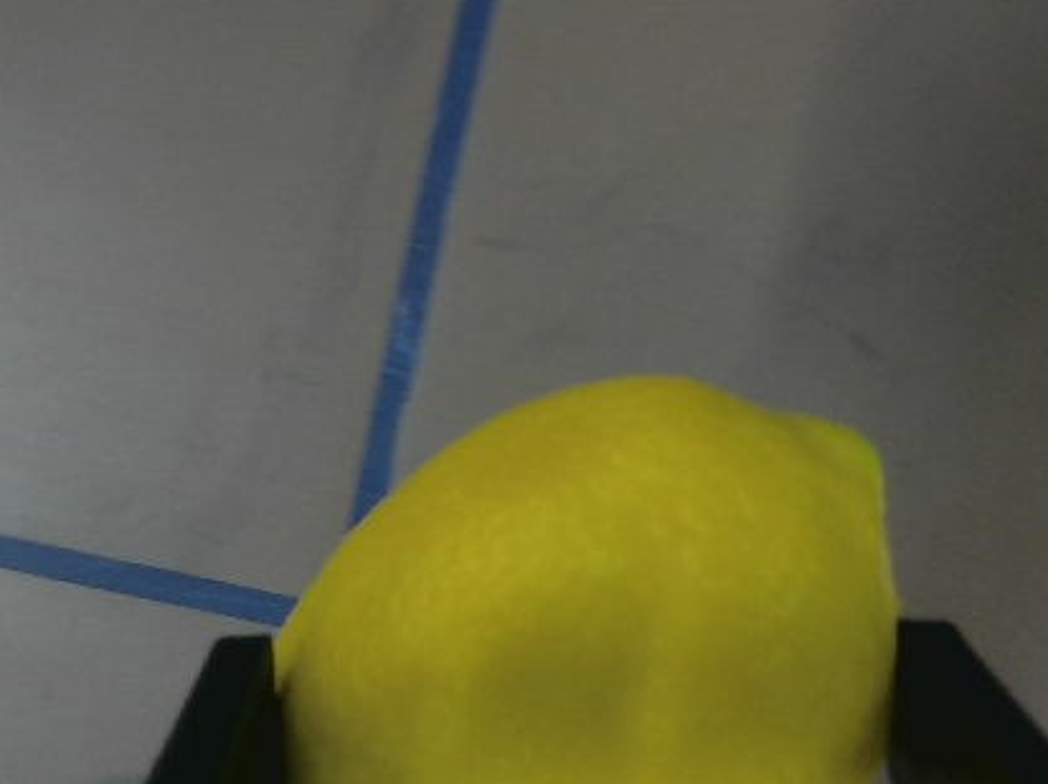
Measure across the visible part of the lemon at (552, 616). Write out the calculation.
Actual size ~ 7.8 cm
Endpoints: (293, 616), (894, 616)
Size in the image = 894 - 293 = 601 px
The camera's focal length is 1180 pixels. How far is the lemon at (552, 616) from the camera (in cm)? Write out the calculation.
Depth = focal length * actual size / size in the image = 1180 * 7.8 / 601 = 15.3 cm
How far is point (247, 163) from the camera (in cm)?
33.3
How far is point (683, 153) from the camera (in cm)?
33.7
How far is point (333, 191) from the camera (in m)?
0.335
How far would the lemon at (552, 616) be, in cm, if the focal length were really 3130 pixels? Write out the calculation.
Depth = focal length * actual size / size in the image = 3130 * 7.8 / 601 = 40.6 cm
